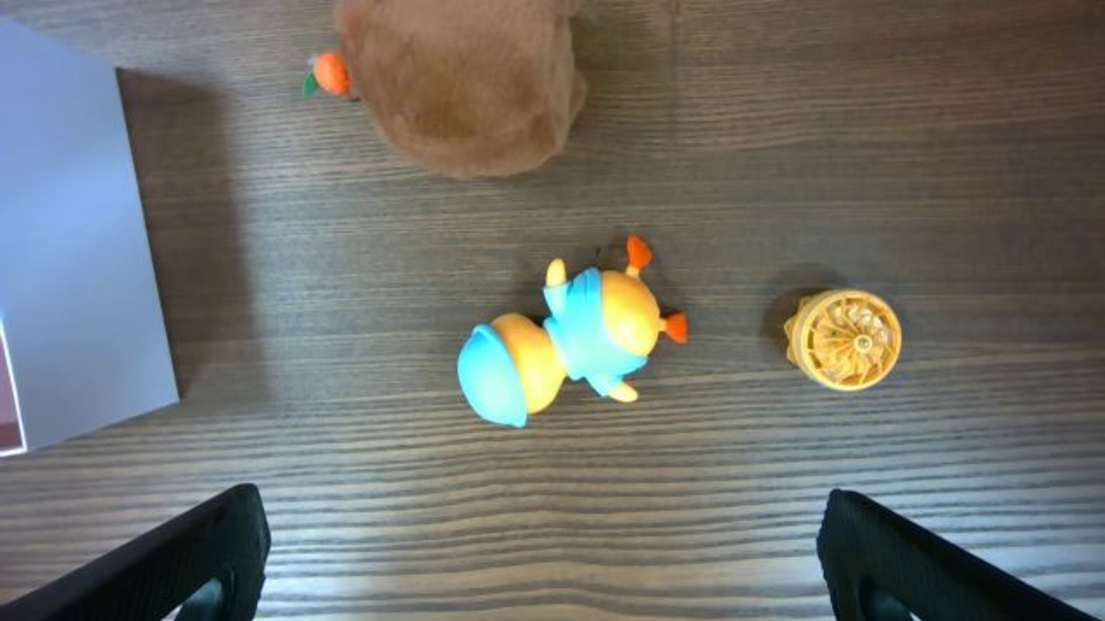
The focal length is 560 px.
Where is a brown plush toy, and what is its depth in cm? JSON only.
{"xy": [470, 87], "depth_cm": 21.5}
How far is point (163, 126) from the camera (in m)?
0.306
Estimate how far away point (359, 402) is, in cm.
31.2
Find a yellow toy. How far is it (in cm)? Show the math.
Position in the image: (841, 328)
Endpoints: (789, 340), (900, 340)
Size in the image = 900 - 789 = 111 px
Actual size ≈ 5.2 cm
Distance from the camera = focal length × actual size / size in the image = 560 × 5.2 / 111 = 26.2 cm
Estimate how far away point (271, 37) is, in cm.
30.1
